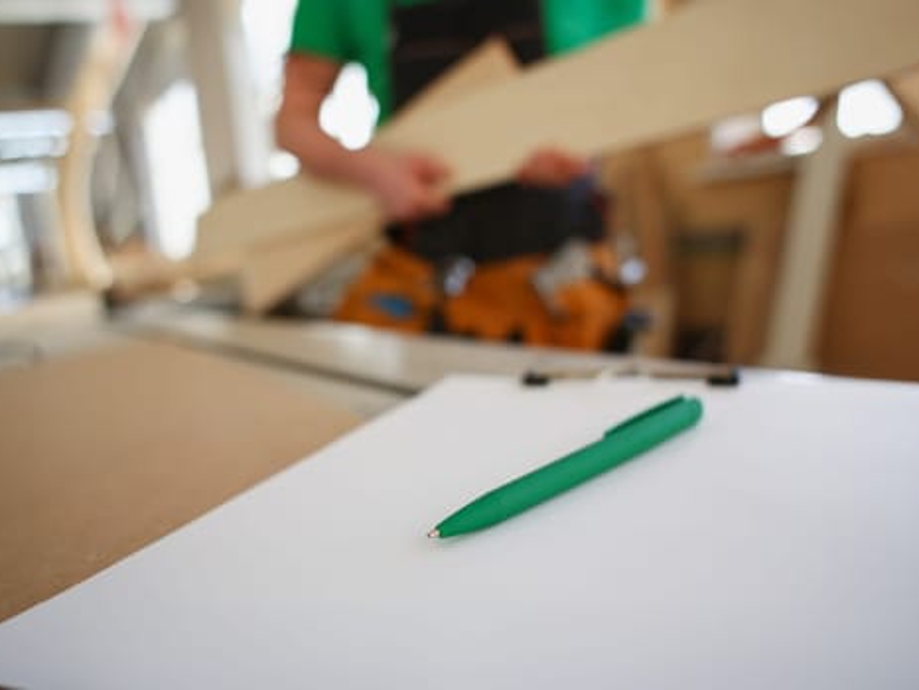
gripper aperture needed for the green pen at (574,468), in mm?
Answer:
13
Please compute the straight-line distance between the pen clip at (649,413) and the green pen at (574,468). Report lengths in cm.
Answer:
5.8
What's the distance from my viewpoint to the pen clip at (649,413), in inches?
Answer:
12.9
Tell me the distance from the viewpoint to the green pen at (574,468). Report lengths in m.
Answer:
0.296
